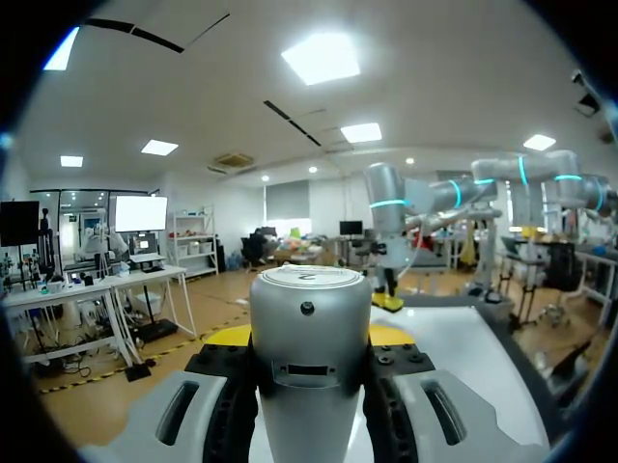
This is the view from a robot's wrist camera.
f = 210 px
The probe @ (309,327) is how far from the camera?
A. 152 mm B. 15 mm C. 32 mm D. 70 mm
D.

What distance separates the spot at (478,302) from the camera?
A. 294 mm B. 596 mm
B.

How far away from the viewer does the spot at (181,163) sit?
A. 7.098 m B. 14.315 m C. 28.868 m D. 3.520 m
D.

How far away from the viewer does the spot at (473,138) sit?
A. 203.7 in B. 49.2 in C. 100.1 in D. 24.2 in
C.

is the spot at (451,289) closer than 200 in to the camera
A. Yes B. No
A.

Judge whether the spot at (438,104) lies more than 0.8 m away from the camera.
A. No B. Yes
B.

